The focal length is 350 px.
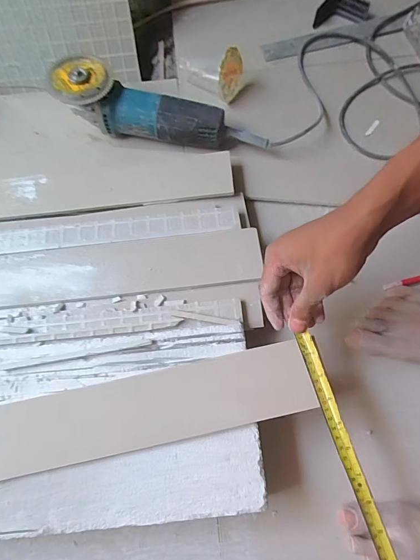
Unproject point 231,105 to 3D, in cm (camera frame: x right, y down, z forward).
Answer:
(3.4, -29.5, 64.6)

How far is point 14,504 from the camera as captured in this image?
33.7 cm

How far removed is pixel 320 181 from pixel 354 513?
450 mm

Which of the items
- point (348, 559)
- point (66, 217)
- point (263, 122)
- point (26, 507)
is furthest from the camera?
point (263, 122)

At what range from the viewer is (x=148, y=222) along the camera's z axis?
50.6 centimetres

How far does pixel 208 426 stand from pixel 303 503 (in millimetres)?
168

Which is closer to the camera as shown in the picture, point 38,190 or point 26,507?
point 26,507

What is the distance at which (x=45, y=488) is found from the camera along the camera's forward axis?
34.3cm

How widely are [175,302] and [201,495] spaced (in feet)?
0.74

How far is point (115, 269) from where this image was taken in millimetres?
479

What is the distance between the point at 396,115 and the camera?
621 mm

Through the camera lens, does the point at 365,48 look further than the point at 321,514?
Yes

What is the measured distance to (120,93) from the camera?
56.1 centimetres

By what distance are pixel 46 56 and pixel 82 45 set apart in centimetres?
6.8

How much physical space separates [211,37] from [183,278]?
0.52 metres

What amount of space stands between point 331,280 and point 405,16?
2.076 ft

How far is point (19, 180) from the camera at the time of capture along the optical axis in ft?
1.85

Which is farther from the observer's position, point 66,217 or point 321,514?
point 66,217

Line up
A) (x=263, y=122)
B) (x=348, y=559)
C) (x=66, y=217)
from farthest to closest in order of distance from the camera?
1. (x=263, y=122)
2. (x=66, y=217)
3. (x=348, y=559)

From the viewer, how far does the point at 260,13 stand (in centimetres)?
73.7

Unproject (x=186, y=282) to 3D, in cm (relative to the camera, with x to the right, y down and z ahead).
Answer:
(-3.3, 0.6, 47.1)

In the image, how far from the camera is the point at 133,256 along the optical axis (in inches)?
19.10

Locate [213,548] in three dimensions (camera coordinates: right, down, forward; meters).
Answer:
(0.004, 0.316, 0.382)
